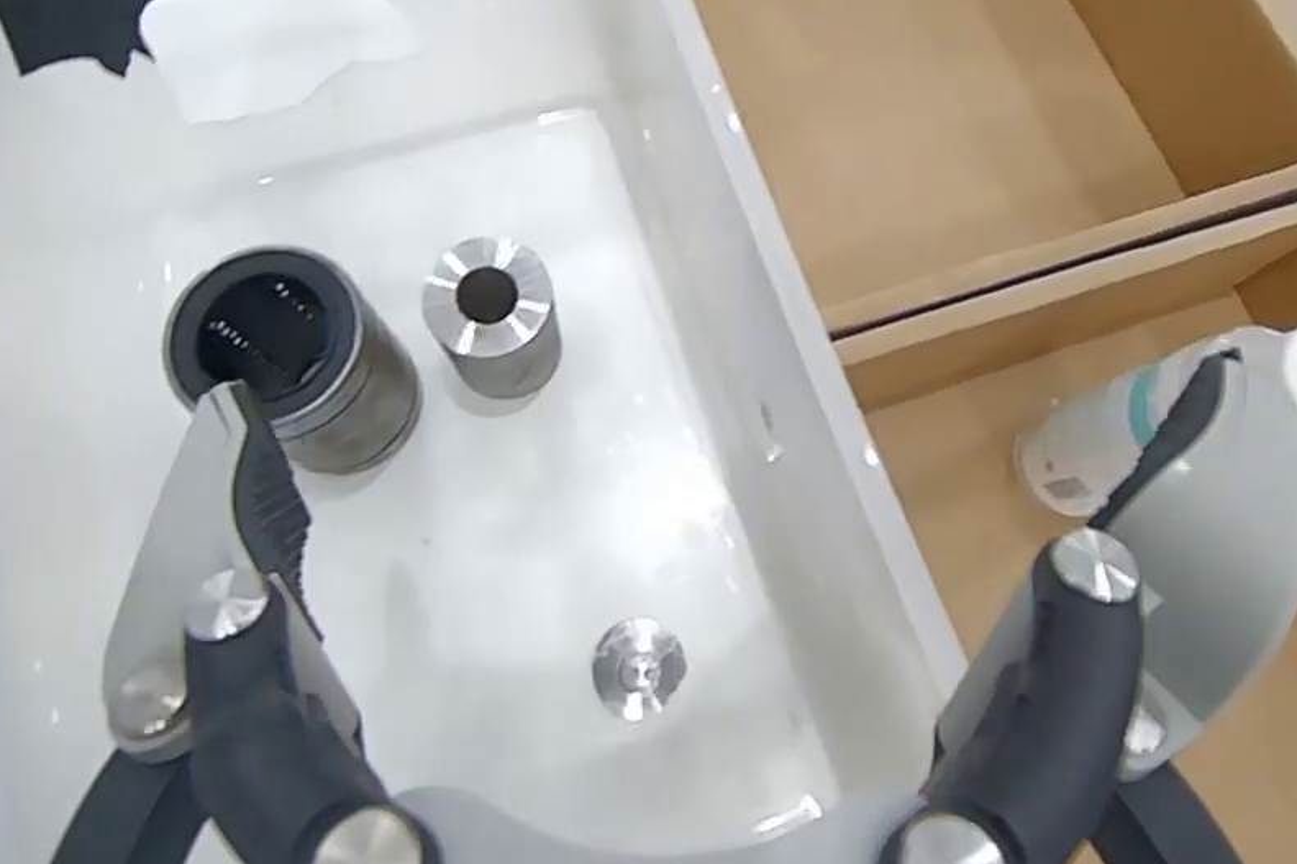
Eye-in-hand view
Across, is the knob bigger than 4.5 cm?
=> nope
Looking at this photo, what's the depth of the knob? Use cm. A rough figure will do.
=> 21
